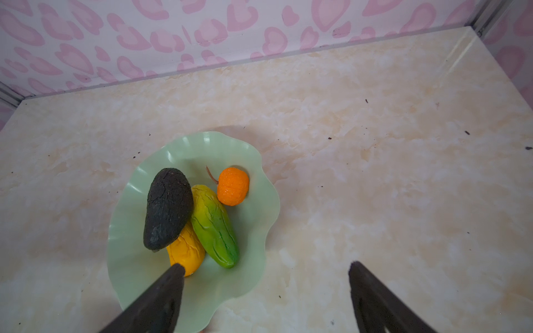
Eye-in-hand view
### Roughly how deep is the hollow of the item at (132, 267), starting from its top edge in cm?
5

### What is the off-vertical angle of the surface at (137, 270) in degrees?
39

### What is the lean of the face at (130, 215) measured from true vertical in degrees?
44

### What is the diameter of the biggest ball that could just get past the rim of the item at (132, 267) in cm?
21

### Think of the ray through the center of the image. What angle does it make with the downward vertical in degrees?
27

